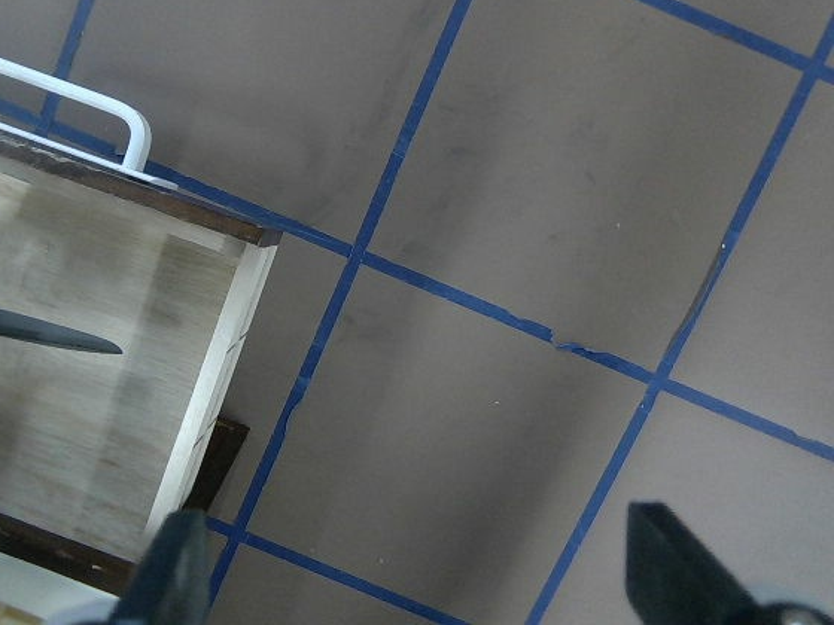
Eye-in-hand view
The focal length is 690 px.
How far do I need to slide sideways to line up with the white handle near column 140, row 134?
A: left by 12.5 cm
B: right by 12.5 cm
A
Up-down offset from the TCP line to the white handle near column 140, row 134, per the wrist camera?
A: down by 10.9 cm
B: up by 10.9 cm
B
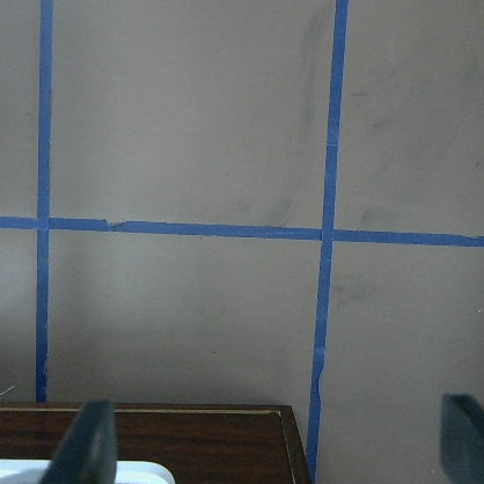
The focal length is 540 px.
How far do I need to slide sideways to line up with the white handle near column 143, row 473?
A: right by 6.6 cm
B: left by 6.6 cm
B
Up-down offset from the TCP line to the white handle near column 143, row 473, per the wrist camera?
A: down by 10.7 cm
B: up by 10.7 cm
A
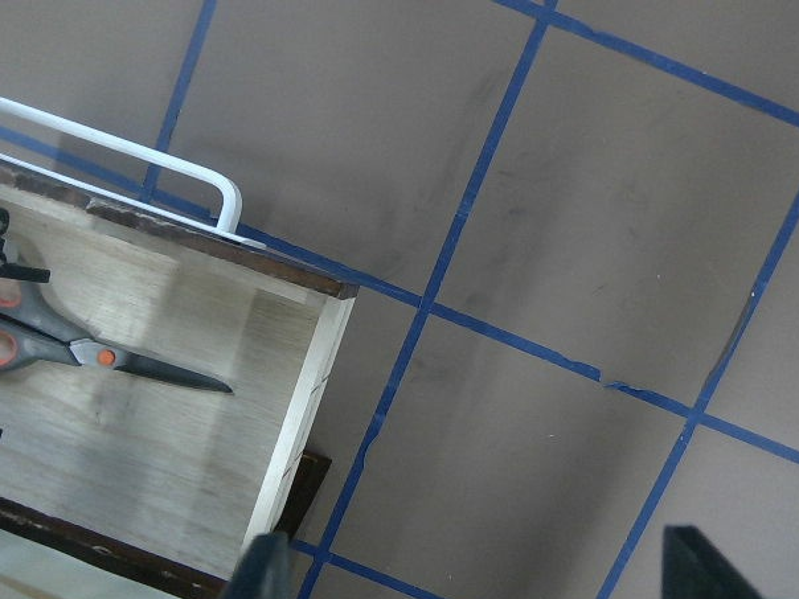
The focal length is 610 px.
How far do I need to slide sideways to line up with the scissors near column 36, row 333?
A: left by 26.0 cm
B: right by 26.0 cm
A
Up-down offset from the TCP line to the scissors near column 36, row 333, per the wrist camera?
A: up by 2.7 cm
B: down by 2.7 cm
A
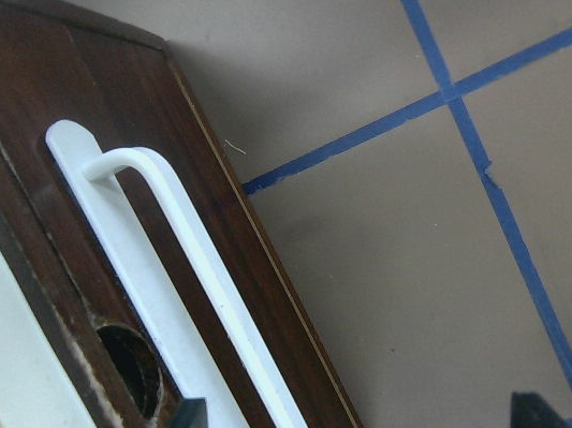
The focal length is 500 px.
How far do I need to slide sideways to line up with the white handle near column 88, row 170?
A: right by 10.8 cm
B: left by 10.8 cm
B
Up-down offset from the TCP line to the white handle near column 88, row 170, per the wrist camera?
A: up by 7.7 cm
B: down by 7.7 cm
A
